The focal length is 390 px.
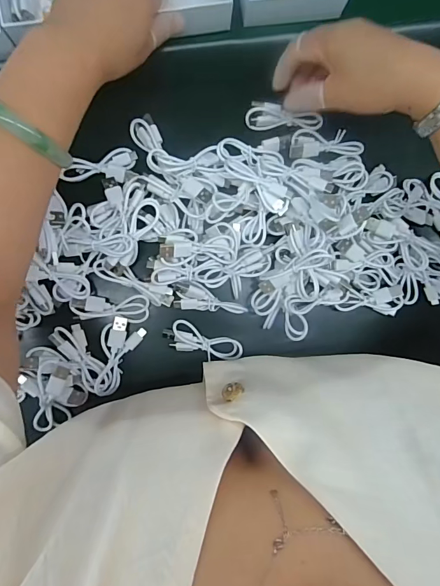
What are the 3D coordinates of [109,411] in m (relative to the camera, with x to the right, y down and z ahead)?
(-0.076, 0.082, 0.267)

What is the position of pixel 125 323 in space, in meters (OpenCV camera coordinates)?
(-0.088, 0.029, 0.364)

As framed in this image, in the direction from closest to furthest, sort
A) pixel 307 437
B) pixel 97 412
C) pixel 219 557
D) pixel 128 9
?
pixel 219 557 → pixel 307 437 → pixel 97 412 → pixel 128 9

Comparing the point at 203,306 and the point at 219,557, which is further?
the point at 203,306

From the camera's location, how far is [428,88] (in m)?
0.264

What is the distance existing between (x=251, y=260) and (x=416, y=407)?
188 millimetres

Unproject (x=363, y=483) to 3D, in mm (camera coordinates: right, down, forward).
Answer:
(73, 97, 193)

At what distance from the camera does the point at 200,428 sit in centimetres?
24.3

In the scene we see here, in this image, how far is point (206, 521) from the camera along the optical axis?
0.580 feet

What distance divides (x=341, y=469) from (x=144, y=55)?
351mm

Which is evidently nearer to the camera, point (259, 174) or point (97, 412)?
point (97, 412)

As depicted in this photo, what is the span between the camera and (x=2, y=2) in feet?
1.186

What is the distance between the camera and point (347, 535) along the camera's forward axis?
168 millimetres

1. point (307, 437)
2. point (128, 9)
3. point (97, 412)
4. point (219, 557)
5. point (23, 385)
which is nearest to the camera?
point (219, 557)

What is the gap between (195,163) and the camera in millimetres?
346

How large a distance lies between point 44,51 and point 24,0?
161mm

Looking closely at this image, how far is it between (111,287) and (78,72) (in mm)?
176

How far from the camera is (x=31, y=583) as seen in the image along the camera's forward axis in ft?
0.467

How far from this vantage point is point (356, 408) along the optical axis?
24.0cm

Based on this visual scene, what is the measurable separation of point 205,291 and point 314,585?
0.829 feet

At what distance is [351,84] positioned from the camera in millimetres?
299

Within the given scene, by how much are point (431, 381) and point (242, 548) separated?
0.152 metres

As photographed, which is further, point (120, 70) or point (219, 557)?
point (120, 70)
